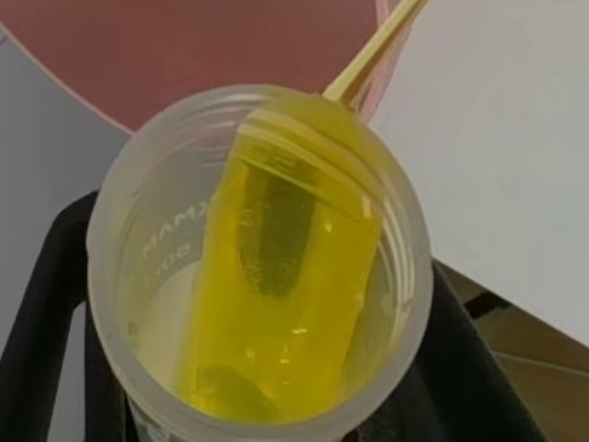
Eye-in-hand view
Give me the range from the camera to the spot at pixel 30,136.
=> 19.5 inches
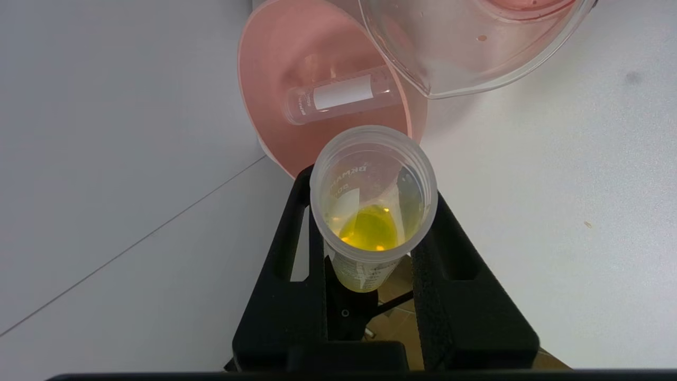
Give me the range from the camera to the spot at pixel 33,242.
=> 10.5 inches
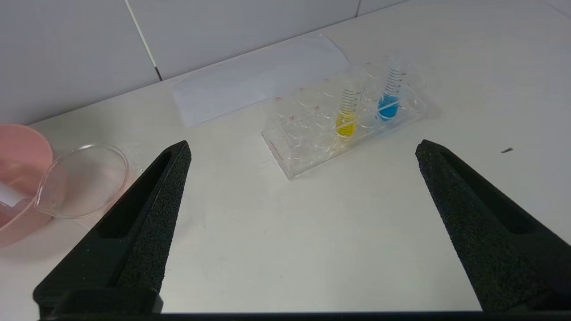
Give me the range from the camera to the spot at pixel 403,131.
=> 17.5 inches
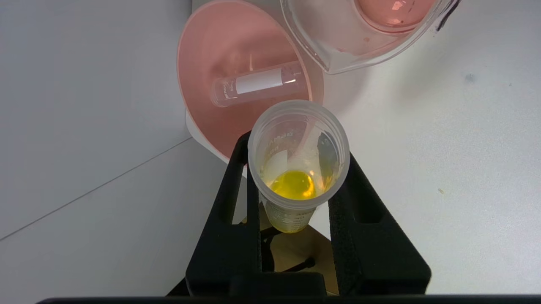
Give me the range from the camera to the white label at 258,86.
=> 9.9 inches
